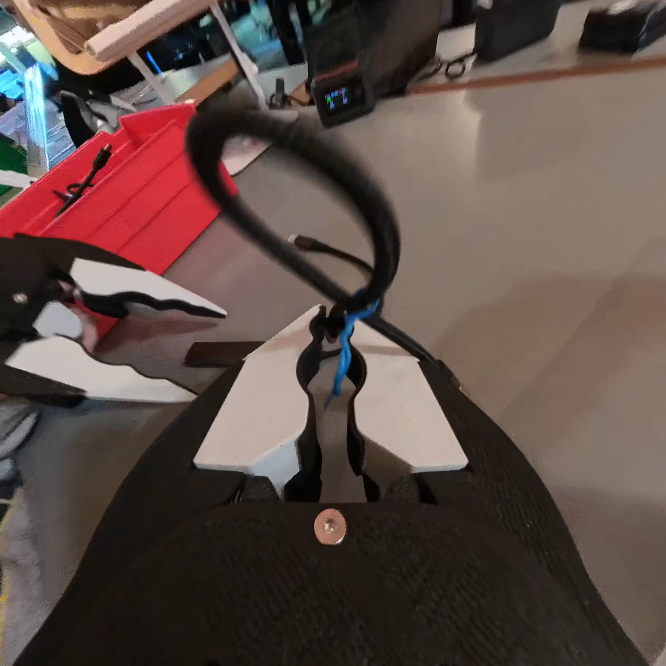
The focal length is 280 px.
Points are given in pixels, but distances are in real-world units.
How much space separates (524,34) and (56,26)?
585 mm

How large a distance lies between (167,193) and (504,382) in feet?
1.20

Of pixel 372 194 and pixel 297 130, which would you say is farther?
pixel 297 130

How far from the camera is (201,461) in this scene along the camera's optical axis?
0.07 metres

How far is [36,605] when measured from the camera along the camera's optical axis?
0.18 meters

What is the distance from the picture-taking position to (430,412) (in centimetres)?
7.7

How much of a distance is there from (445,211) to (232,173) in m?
0.33

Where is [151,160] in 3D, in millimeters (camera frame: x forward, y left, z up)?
(284, 185, 175)

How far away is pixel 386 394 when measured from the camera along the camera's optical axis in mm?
83

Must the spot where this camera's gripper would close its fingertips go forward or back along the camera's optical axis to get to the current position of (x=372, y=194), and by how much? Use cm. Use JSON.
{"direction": "back", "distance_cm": 9.8}

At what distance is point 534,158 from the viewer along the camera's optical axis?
0.23 m

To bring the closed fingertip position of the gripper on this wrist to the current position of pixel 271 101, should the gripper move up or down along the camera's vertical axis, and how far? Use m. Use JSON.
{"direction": "up", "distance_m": 0.414}

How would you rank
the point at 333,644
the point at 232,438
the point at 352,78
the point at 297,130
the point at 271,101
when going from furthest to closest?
the point at 271,101 → the point at 297,130 → the point at 352,78 → the point at 232,438 → the point at 333,644

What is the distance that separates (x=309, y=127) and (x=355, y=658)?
1.684ft

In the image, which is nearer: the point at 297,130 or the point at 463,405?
the point at 463,405

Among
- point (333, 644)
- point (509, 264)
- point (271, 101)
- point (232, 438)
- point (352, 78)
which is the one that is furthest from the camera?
point (271, 101)

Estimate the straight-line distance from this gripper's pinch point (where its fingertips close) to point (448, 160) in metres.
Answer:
0.22

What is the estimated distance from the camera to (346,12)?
0.33 m

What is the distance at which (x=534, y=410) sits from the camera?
0.14 metres

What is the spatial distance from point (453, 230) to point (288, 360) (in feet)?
0.62

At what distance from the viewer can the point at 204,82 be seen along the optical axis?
2.094 feet

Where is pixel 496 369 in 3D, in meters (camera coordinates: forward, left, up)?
(0.158, -0.092, -0.021)

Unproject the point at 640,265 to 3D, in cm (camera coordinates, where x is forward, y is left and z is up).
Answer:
(16.0, -17.6, 3.8)

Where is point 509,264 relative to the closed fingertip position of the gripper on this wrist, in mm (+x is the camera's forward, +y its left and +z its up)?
(36, -119, 33)

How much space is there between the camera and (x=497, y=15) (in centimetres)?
29.5

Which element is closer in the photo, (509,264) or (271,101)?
(509,264)
